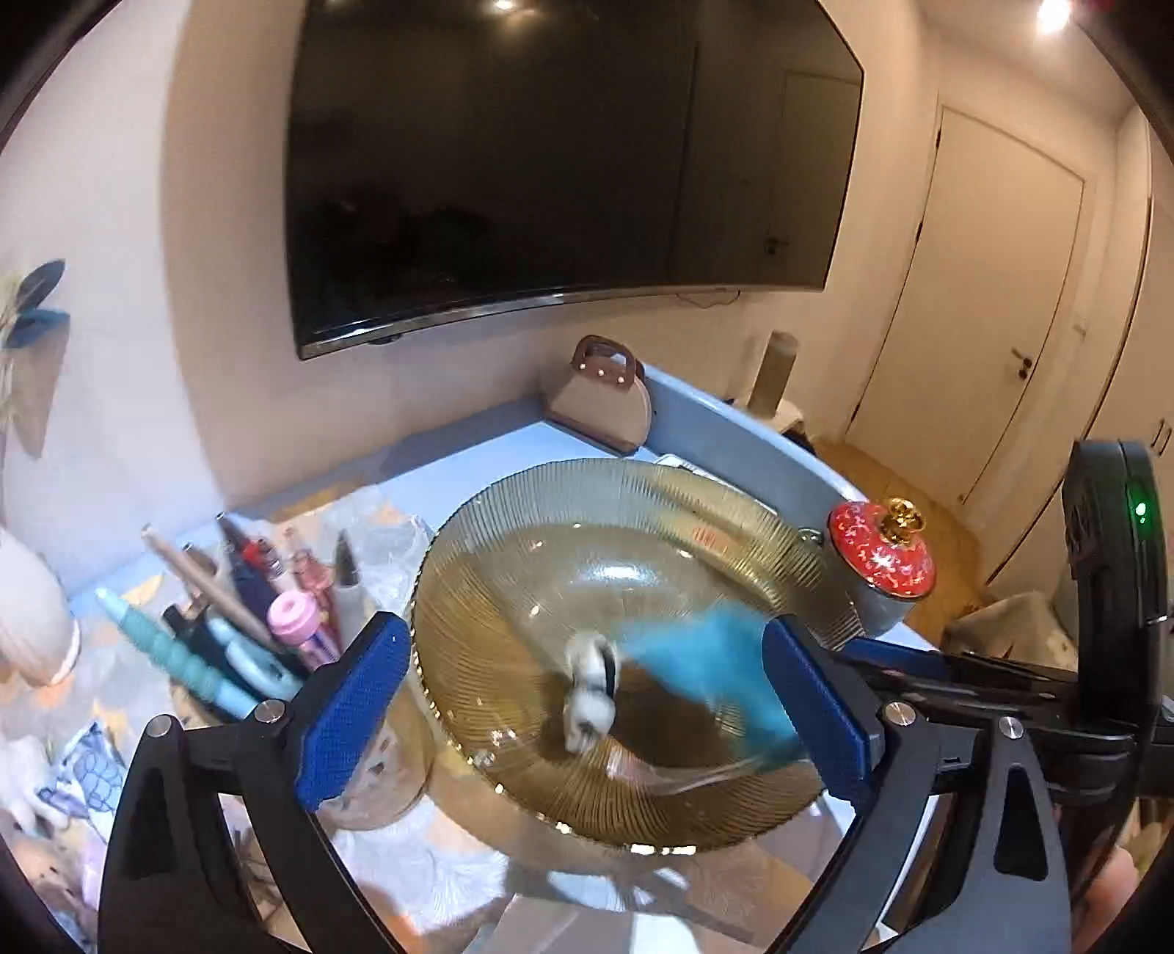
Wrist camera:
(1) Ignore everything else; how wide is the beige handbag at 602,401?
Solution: 9.9 centimeters
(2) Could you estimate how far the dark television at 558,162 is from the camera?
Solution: 27.3 centimeters
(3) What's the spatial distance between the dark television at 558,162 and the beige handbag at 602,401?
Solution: 25.3 centimeters
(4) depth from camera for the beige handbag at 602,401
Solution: 47.3 centimeters
